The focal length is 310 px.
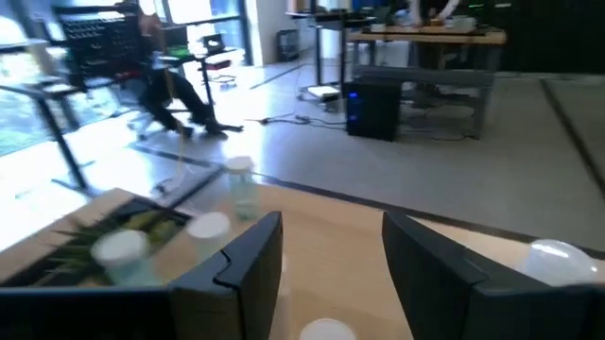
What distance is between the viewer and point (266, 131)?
117.10 inches

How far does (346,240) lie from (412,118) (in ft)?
10.205

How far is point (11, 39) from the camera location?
2.063m

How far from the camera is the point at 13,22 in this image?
200.9cm

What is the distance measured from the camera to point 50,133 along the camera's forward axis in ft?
6.483

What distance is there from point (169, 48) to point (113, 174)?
1068 millimetres

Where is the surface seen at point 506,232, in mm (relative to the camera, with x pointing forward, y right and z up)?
(1685, 1095, -342)

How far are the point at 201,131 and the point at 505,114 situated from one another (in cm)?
313.3

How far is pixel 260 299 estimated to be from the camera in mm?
73

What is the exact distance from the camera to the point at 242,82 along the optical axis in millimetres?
4380

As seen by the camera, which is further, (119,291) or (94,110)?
(94,110)

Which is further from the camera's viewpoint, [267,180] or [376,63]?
[376,63]

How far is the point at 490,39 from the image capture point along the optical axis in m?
2.189

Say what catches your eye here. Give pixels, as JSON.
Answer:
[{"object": "white bottle cap", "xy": [326, 331]}]

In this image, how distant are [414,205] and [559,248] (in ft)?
6.024

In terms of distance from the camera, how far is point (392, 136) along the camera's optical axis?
8.667 feet

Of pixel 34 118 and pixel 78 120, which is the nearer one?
pixel 34 118

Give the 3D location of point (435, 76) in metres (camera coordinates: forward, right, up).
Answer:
(2.528, 1.049, 0.780)
